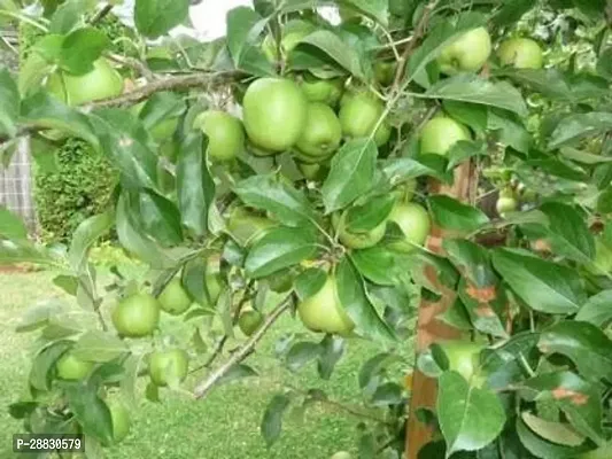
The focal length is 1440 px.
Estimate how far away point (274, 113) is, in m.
1.375
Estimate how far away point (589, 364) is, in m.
1.345
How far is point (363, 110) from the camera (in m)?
1.452
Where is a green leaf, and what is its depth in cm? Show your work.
Position in the image: (479, 93)
Edges: (416, 94), (524, 101)
Apparent span = sqrt((524 - 416)^2 + (101 - 94)^2) = 108 px
Physical span ≈ 10.2 cm
Distance from the camera = focal length * physical span / apparent span = 1440 * 10.2 / 108 = 136.0 cm
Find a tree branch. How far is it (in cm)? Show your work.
Position in the image: (241, 351)
Edges: (195, 397), (289, 297)
Apparent span = sqrt((289 - 195)^2 + (397 - 297)^2) = 137 px
Physical span ≈ 15.1 cm
Distance from the camera = focal length * physical span / apparent span = 1440 * 15.1 / 137 = 158.7 cm
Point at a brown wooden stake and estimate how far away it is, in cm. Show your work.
Position in the image: (430, 317)
Edges: (411, 457), (462, 165)
Apparent span = sqrt((462 - 411)^2 + (457 - 165)^2) = 296 px
Physical span ≈ 33.7 cm
Distance from the camera = focal length * physical span / apparent span = 1440 * 33.7 / 296 = 163.9 cm
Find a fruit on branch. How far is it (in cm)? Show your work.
Position in the image: (86, 84)
Edges: (48, 90), (122, 79)
Apparent span = sqrt((122 - 48)^2 + (90 - 79)^2) = 75 px
Physical span ≈ 6.7 cm
Distance from the camera = focal length * physical span / apparent span = 1440 * 6.7 / 75 = 128.6 cm
